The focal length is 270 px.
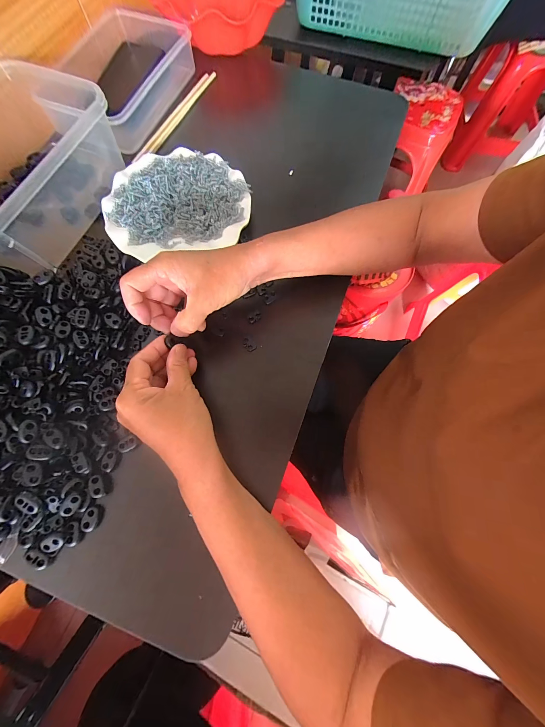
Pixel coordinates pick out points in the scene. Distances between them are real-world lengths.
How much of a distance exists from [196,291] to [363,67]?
1.900 ft

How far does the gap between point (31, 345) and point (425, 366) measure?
426 millimetres

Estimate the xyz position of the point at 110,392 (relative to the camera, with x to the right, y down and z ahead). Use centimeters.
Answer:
(-17.4, 3.1, 29.4)

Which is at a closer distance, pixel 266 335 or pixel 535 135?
pixel 266 335

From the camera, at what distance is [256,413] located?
1.049 ft

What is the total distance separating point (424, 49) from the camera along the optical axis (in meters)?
0.49

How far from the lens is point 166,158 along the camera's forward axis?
0.37 meters

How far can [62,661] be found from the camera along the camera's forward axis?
14.19 inches

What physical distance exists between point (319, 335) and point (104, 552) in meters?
0.30

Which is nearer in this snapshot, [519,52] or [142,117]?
[142,117]

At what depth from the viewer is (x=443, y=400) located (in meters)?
0.25

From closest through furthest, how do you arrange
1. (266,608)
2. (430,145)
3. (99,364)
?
(266,608) < (99,364) < (430,145)

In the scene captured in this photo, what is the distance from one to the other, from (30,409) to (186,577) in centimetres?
21.2

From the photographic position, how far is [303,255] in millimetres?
280

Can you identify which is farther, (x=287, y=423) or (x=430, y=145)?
(x=430, y=145)

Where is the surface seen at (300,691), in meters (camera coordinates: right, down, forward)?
(0.019, 0.221, 0.185)

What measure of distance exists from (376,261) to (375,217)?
0.150 ft

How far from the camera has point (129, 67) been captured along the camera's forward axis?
51.0 cm

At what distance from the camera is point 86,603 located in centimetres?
23.9

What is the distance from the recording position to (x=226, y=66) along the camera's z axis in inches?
19.45

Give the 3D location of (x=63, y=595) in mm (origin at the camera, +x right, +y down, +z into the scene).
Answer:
(-185, 205, 243)

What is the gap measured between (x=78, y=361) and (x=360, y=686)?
0.36m

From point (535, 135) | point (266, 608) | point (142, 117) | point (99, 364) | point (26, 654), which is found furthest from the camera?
point (535, 135)
